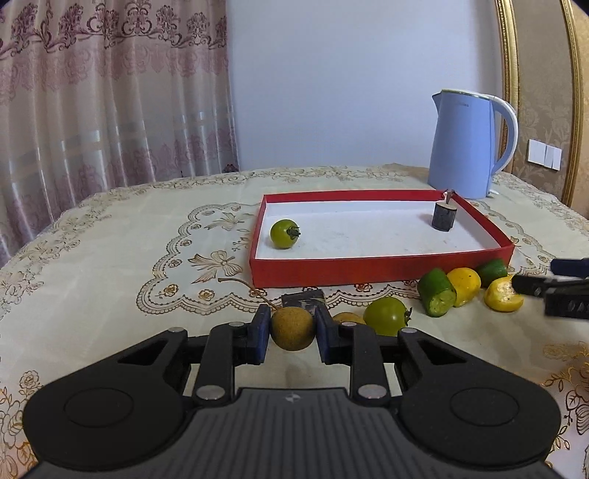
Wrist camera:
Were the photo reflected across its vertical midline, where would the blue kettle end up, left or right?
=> left
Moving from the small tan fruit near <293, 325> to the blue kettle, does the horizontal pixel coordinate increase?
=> yes
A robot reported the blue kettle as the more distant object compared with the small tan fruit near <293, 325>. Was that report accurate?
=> yes
